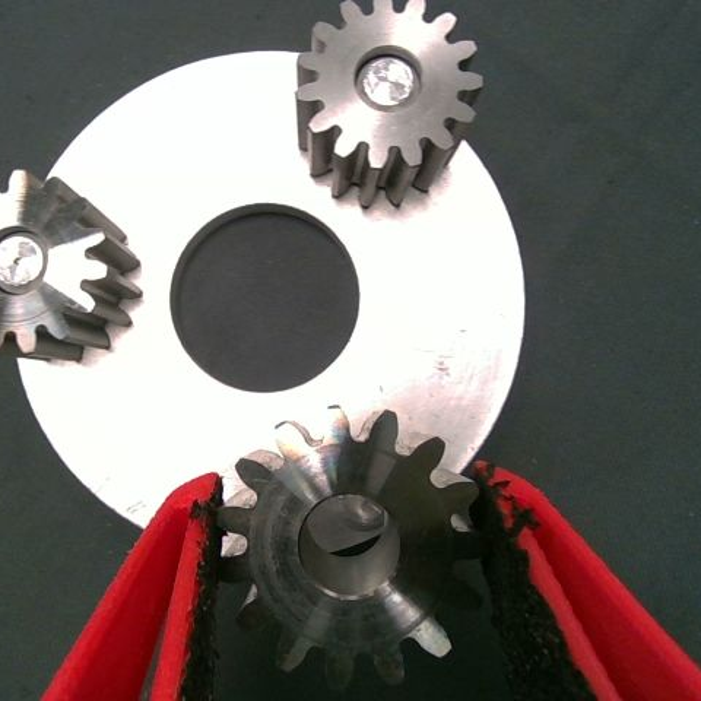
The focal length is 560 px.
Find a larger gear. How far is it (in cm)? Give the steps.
Position in the image: (348, 595)
Edge pixels: (226, 549), (477, 545)
Size in the image = √((477 - 226)² + (549 - 545)²) = 251 px
True size ≈ 3.9 cm
Depth = focal length × true size / size in the image = 560 × 3.9 / 251 = 8.7 cm
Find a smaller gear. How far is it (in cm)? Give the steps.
Position in the image: (34, 263)
Edge pixels: (21, 355), (46, 182)
Size in the image = √((46 - 21)² + (355 - 182)²) = 175 px
True size ≈ 4.1 cm
Depth = focal length × true size / size in the image = 560 × 4.1 / 175 = 13.1 cm
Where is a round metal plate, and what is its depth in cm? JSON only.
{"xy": [199, 145], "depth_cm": 15.6}
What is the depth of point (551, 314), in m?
0.16
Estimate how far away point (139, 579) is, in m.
0.07
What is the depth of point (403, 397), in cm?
15.1
